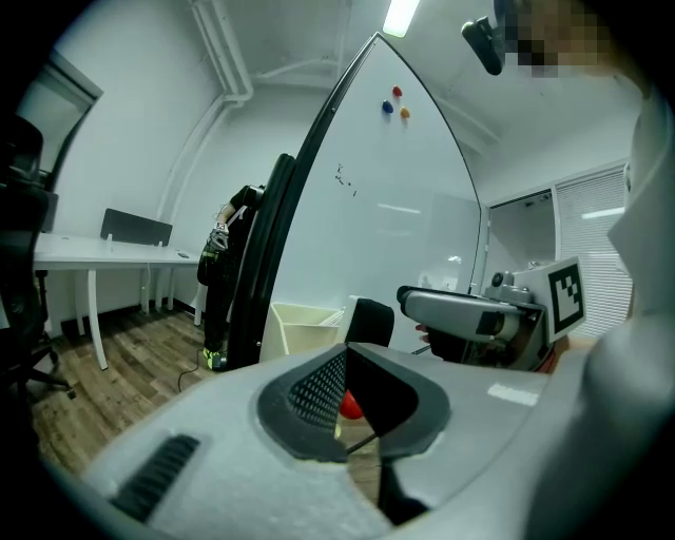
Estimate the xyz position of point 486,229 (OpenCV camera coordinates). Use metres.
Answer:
(2.012, -0.528, 1.695)

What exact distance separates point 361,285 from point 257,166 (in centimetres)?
188.6

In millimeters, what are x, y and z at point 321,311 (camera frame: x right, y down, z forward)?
(-27, 62, 219)

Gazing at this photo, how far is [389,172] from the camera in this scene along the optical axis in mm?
264

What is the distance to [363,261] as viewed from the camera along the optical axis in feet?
0.845

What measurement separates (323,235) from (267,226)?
75 millimetres

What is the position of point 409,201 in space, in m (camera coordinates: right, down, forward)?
(0.150, -0.142, 0.313)

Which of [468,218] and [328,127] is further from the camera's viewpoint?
[468,218]

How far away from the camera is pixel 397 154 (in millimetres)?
270

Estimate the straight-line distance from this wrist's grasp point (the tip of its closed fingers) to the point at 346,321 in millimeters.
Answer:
57

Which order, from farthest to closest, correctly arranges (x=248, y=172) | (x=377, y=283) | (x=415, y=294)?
1. (x=248, y=172)
2. (x=377, y=283)
3. (x=415, y=294)

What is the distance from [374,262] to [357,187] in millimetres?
128

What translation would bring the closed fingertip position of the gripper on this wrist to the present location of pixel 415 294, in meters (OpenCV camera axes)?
(0.056, -0.030, 0.018)

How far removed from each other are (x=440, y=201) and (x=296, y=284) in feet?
1.549

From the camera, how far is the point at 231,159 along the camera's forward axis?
55.38 inches

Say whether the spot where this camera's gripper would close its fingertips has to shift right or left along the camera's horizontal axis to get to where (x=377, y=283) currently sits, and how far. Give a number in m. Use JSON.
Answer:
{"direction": "right", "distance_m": 0.060}

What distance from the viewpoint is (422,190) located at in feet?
1.119

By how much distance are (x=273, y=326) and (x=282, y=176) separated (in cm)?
15.9

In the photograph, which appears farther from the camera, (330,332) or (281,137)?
(281,137)

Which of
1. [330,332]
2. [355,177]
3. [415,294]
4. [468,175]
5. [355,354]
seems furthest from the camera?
[468,175]

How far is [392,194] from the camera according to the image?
10.92 inches

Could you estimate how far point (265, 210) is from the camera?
0.152m

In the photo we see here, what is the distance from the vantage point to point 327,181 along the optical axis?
0.198 m

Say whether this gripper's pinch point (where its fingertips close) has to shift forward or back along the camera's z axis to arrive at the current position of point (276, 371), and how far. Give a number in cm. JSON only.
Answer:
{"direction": "back", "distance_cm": 4.4}

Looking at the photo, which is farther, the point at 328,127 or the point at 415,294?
the point at 328,127

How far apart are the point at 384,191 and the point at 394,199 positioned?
34 mm

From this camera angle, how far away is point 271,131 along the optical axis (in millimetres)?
1440
